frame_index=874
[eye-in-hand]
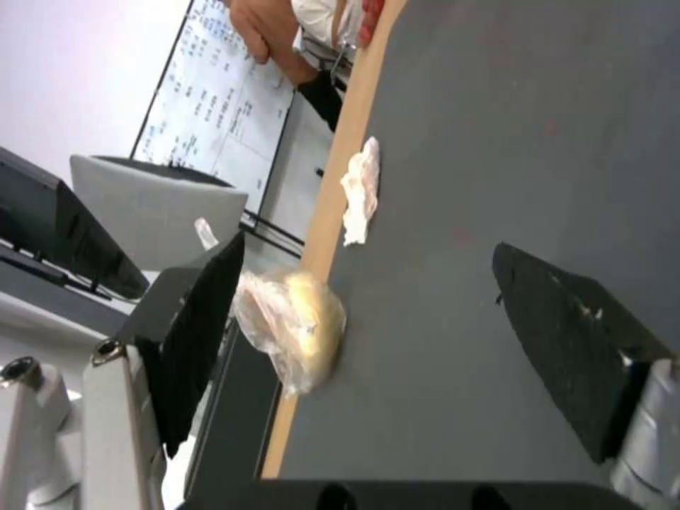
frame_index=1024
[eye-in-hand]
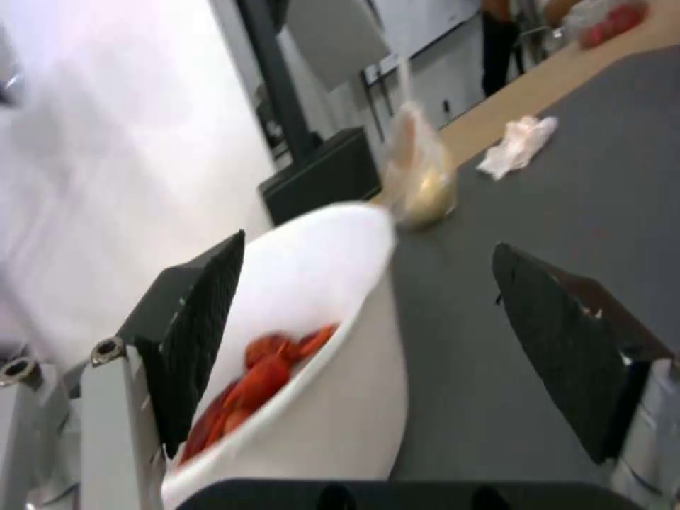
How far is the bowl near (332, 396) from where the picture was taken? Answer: 0.16 m
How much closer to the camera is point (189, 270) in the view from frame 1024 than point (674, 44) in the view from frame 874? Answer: 0.03 m
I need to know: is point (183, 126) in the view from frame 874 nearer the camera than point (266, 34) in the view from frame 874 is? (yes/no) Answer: no
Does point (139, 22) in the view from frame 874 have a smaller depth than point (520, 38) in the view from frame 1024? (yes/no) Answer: no
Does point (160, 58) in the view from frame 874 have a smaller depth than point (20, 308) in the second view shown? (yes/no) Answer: no
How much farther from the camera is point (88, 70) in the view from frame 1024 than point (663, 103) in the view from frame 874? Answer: 0.50 m
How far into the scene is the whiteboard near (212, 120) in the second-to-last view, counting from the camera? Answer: 2.81 m
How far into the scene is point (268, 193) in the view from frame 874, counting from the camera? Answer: 3.16 m
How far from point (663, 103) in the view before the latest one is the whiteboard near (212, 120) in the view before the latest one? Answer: 3.02 m
